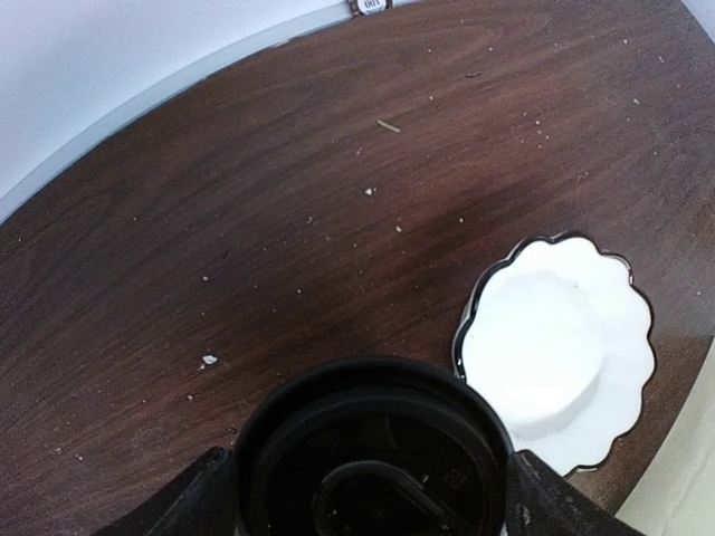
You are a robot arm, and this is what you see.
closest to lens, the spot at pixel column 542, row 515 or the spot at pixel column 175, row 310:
The spot at pixel column 542, row 515
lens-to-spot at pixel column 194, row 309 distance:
8.1 inches
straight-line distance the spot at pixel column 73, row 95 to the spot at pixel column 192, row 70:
3.7 inches
